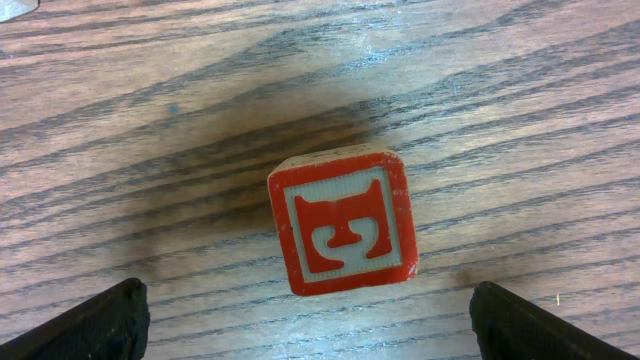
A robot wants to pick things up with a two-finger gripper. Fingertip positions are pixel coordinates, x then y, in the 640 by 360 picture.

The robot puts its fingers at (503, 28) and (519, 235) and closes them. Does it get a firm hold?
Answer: No

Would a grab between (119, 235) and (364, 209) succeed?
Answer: No

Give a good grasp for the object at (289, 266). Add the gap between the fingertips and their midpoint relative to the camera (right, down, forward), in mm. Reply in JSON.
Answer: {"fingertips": [[251, 219], [432, 186]], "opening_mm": 53, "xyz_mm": [7, 7, 94]}

